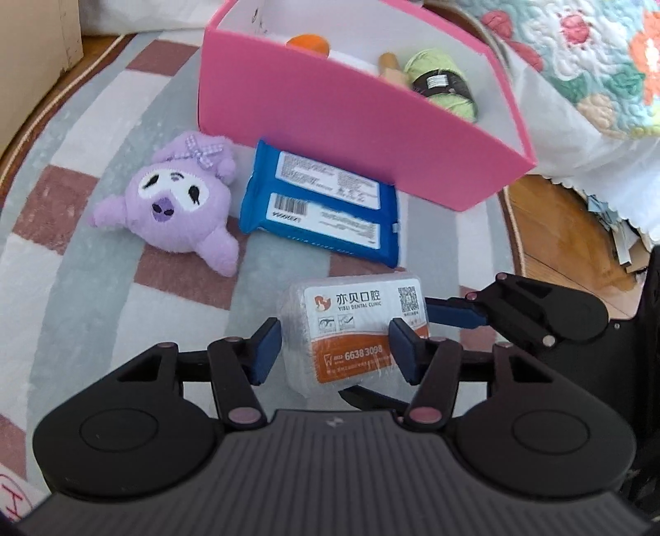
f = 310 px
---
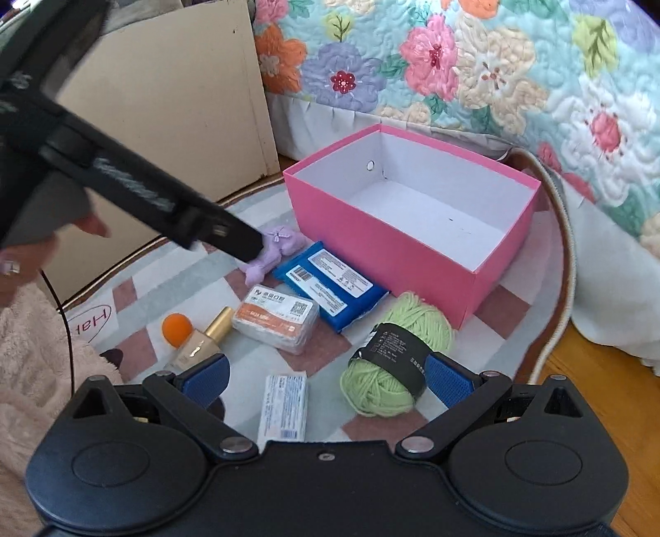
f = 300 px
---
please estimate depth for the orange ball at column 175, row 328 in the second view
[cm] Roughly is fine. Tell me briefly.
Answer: 33 centimetres from the camera.
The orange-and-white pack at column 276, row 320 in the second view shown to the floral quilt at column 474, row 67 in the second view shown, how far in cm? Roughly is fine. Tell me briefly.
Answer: I get 41 centimetres.
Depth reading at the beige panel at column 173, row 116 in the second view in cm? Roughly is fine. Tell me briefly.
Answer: Somewhere near 41 centimetres.
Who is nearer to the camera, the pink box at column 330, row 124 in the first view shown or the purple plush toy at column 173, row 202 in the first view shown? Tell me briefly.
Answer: The purple plush toy sits closer.
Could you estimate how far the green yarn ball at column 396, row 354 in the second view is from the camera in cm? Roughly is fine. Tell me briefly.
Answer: Maybe 26 centimetres.
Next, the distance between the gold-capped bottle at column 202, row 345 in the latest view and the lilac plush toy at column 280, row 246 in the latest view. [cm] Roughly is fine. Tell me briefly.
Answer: Around 17 centimetres, point to point.
